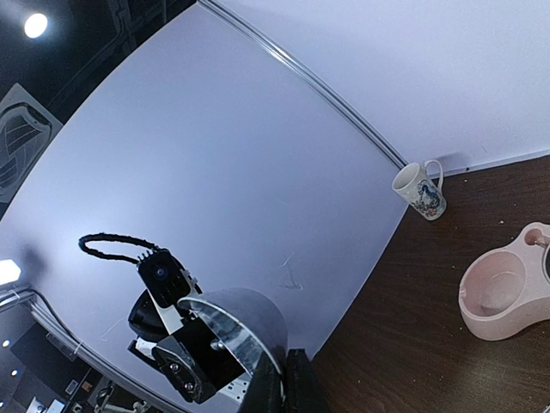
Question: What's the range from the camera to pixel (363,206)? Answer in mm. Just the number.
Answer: 867

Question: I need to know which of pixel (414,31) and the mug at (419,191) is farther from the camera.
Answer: mug at (419,191)

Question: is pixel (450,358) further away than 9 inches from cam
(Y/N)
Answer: Y

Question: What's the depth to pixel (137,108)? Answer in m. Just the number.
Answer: 0.697

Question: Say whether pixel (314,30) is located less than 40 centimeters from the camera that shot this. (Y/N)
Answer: N

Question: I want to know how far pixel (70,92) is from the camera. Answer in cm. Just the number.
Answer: 232.1

